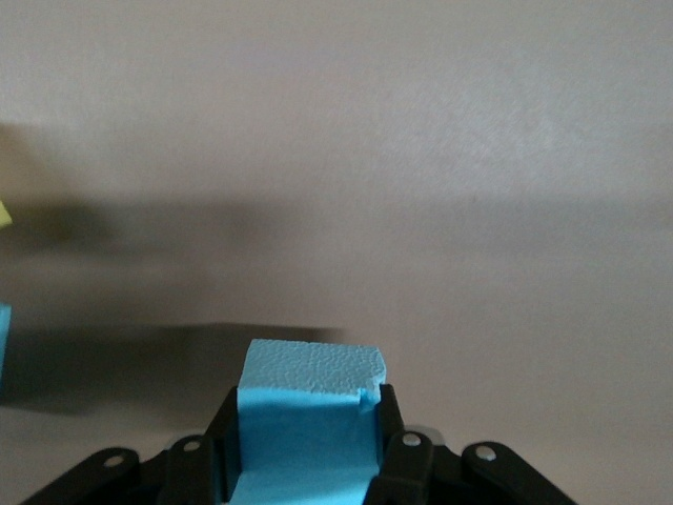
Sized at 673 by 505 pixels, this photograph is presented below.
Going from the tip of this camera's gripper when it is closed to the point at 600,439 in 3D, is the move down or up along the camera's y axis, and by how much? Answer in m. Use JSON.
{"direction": "down", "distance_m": 0.060}

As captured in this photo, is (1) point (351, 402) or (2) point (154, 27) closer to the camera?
(1) point (351, 402)

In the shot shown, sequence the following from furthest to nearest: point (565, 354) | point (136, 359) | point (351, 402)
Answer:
point (565, 354)
point (136, 359)
point (351, 402)

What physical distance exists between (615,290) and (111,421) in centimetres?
30.5

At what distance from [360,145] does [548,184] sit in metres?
0.11

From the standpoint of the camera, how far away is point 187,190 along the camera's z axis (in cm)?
21.2

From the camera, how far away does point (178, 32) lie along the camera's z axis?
0.649ft

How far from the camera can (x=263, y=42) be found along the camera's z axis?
0.20m

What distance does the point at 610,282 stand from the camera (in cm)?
24.1

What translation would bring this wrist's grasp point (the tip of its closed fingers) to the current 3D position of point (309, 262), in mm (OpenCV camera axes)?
(-5, -55, 59)

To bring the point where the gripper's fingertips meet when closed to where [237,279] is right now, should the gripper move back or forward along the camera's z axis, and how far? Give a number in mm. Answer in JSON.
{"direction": "forward", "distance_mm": 56}

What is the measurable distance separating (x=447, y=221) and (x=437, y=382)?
9.7 cm

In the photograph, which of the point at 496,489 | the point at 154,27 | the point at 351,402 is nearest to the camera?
the point at 496,489

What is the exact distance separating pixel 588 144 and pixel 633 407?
17.0cm

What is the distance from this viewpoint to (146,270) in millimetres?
217

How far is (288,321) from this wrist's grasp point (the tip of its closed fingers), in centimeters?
6.8

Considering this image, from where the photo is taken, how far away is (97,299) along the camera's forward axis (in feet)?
0.71

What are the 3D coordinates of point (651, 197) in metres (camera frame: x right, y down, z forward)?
(0.180, -0.033, 0.232)

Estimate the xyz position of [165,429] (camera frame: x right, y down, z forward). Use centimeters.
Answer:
(-9.9, 10.1, 23.1)

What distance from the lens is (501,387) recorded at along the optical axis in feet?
0.81

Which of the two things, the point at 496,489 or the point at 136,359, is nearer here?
the point at 496,489

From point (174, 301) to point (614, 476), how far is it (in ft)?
0.98

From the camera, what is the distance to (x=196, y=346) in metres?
0.22

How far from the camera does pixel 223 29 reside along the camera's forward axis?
19.9cm

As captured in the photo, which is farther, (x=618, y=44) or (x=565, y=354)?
(x=565, y=354)

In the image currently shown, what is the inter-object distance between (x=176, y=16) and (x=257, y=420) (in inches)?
7.46

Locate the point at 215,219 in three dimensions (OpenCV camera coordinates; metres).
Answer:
(-0.066, -0.018, 0.215)
